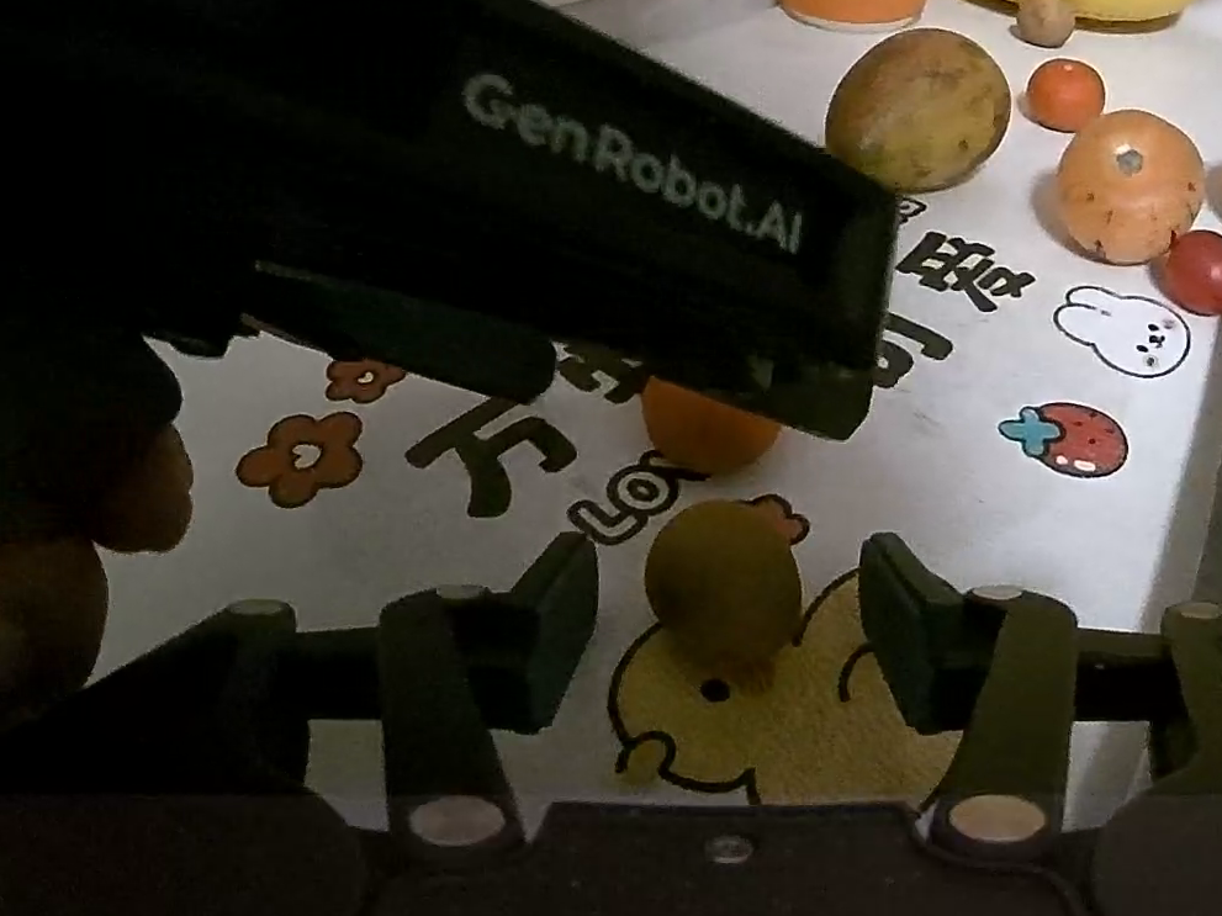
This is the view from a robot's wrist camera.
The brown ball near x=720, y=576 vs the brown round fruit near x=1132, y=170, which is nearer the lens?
brown ball
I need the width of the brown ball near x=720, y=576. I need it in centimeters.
2.6
